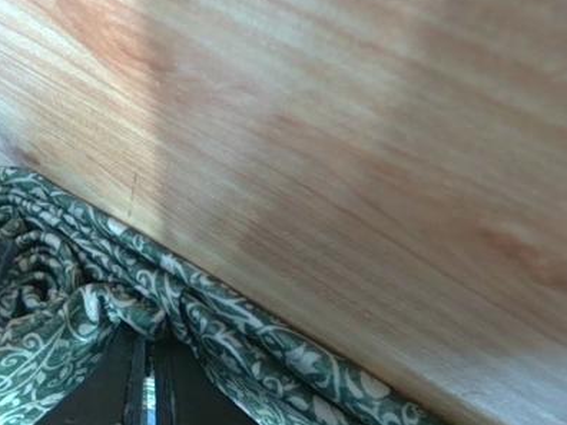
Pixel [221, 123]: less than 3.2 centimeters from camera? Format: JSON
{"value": false}
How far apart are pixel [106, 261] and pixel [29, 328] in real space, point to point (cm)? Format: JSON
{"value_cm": 2.1}
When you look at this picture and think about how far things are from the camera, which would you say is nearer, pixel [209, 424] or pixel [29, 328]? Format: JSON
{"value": "pixel [209, 424]"}
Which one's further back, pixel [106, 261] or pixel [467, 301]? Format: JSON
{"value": "pixel [106, 261]"}
